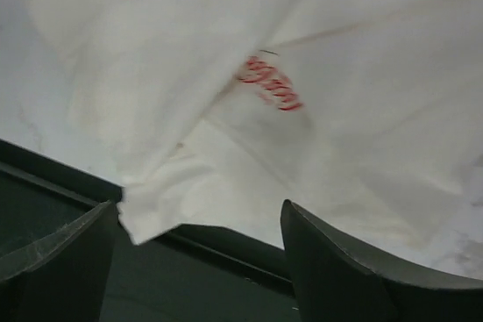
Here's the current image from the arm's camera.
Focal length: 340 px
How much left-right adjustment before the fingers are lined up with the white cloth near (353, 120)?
Something like 102 millimeters to the right.
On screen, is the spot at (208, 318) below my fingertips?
Yes.
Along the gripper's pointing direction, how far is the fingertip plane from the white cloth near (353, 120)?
Estimated 85 millimeters.
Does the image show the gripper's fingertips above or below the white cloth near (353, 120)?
The gripper's fingertips appear below the white cloth near (353, 120) in the image.
